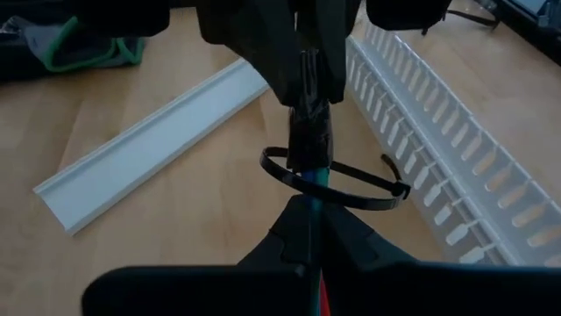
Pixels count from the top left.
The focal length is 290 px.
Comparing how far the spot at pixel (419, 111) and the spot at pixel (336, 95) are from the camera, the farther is the spot at pixel (419, 111).
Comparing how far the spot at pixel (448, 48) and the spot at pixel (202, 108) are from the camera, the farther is the spot at pixel (448, 48).
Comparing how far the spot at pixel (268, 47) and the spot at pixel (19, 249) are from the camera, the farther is the spot at pixel (19, 249).
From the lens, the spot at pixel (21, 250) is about 189 mm away.
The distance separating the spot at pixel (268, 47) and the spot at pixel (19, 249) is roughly 217 mm.
